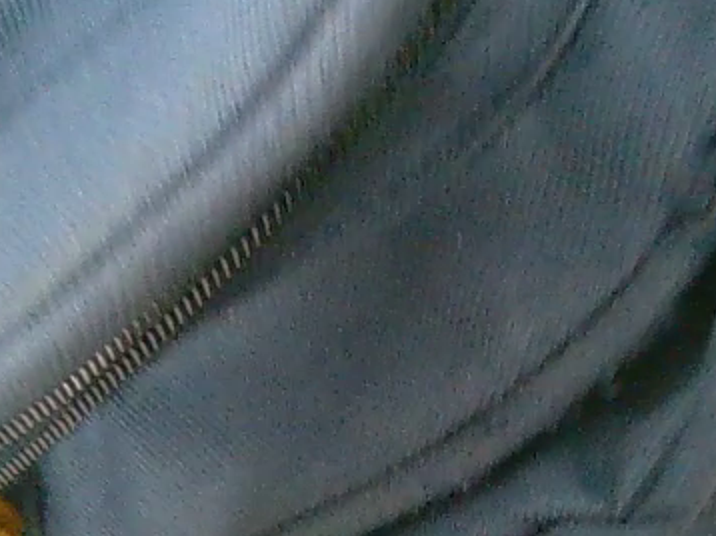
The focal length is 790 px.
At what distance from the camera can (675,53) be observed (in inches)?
2.97

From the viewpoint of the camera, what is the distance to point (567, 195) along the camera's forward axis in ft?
0.266

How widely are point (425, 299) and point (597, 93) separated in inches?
1.10

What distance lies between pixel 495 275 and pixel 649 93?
24 mm

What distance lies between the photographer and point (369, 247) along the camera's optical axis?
8.8cm

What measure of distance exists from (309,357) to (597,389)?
3.4 centimetres

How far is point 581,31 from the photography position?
7.8 centimetres

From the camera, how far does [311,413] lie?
0.314ft

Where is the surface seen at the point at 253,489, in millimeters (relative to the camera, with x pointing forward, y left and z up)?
(99, 13, -28)

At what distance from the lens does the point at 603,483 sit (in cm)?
8.6

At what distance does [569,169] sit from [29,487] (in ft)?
0.308

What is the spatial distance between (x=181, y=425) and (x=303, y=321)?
0.080 ft

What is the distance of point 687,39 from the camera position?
75mm

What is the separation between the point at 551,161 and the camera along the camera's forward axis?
81 mm

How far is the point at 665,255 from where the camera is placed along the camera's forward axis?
3.14 inches

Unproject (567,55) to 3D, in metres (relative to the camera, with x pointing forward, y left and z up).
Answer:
(0.079, -0.020, 0.021)

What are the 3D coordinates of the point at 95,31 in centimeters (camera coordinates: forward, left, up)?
(8.8, 2.9, 2.6)
